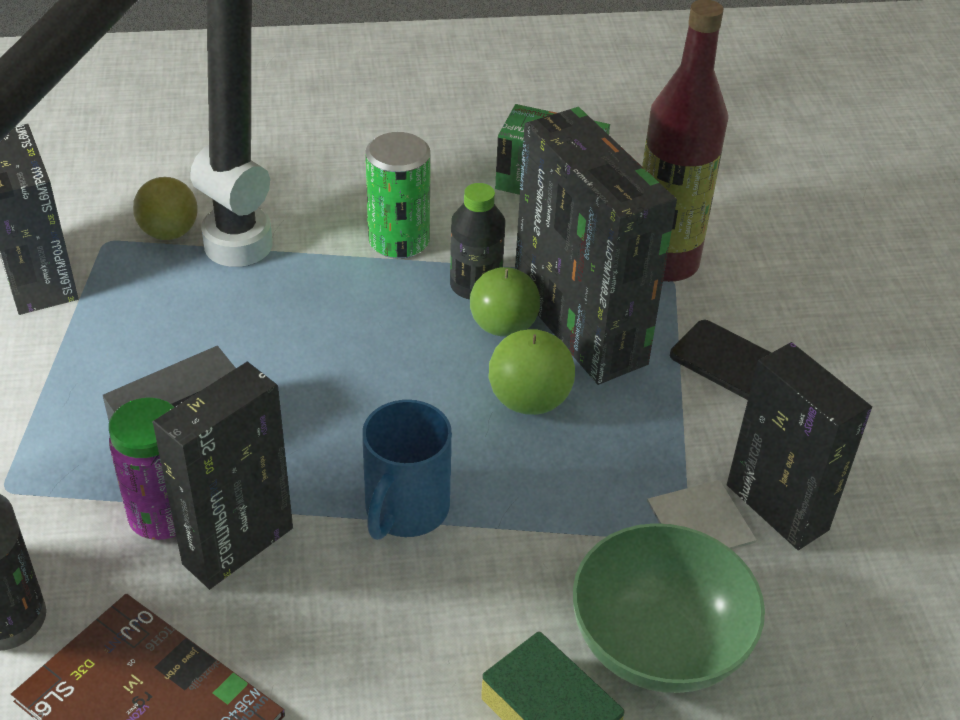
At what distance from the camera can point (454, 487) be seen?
1.21 meters

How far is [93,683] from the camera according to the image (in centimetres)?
104.2

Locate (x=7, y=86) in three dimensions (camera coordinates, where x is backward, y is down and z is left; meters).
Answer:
(-0.995, -0.202, 0.350)

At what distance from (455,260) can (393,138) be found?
5.57 inches

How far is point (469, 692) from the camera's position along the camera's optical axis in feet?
3.48

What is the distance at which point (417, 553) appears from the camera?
1.16m

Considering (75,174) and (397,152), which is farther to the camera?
(75,174)

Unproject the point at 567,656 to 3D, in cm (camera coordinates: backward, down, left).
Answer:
(-104.6, 23.1, -6.8)

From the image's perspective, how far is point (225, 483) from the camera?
1058mm

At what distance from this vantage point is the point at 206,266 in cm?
141.0

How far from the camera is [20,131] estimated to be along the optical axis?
1314 millimetres

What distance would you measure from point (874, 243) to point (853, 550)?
43.4cm

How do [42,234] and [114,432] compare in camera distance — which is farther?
[42,234]

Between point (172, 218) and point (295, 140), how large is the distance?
0.764 ft

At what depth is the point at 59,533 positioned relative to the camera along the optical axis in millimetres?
1158

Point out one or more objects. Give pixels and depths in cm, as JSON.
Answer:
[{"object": "book", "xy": [138, 676], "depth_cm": 104.8}, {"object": "mug", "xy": [406, 486], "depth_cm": 111.8}]

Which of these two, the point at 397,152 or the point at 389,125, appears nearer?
the point at 397,152

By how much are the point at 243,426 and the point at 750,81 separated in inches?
36.65
